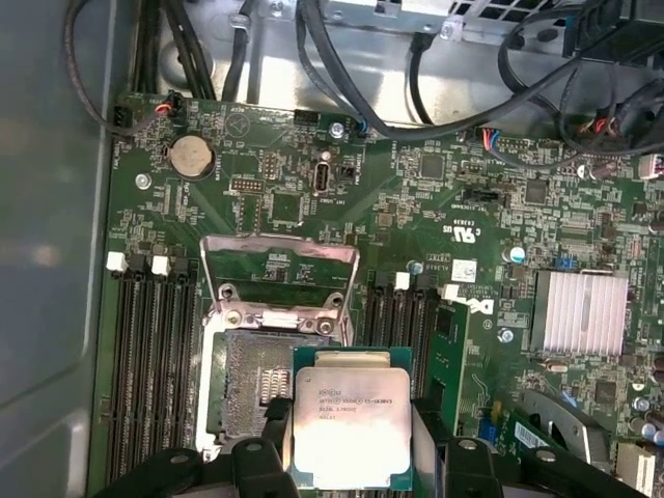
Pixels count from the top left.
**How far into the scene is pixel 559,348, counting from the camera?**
0.210 meters

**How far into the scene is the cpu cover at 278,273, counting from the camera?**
0.212 meters

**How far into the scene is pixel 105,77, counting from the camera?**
0.195 meters

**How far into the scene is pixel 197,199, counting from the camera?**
0.208 meters

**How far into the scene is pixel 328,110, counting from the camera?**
0.224 meters

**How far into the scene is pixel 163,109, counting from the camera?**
0.186 meters

